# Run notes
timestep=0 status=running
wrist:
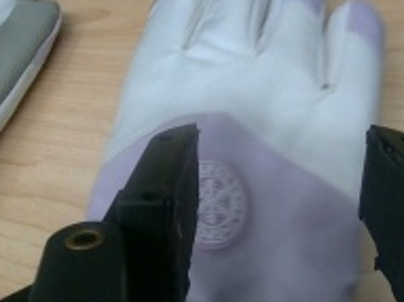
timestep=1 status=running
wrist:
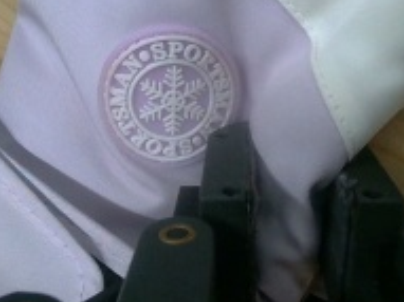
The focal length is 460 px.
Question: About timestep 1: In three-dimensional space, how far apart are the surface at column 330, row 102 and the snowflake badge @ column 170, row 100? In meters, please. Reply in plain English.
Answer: The estimated distance from the snowflake badge @ column 170, row 100 to the surface at column 330, row 102 is 0.030 metres.

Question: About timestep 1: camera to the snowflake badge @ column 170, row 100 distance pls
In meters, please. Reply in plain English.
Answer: The depth of the snowflake badge @ column 170, row 100 is 0.089 metres.

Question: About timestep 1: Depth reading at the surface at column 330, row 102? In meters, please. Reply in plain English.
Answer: The camera is separated from the surface at column 330, row 102 by 0.081 metres.

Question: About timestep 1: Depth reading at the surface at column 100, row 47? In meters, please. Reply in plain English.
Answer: The surface at column 100, row 47 has a depth from the camera of 0.089 metres.

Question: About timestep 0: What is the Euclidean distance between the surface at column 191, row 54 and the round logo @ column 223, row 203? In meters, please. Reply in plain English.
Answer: The distance from the surface at column 191, row 54 to the round logo @ column 223, row 203 is 0.067 metres.

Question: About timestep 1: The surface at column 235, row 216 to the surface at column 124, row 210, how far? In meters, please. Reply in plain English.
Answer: distance from the surface at column 235, row 216 to the surface at column 124, row 210 is roughly 0.030 metres

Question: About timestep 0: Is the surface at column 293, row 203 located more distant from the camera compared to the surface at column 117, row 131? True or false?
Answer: false

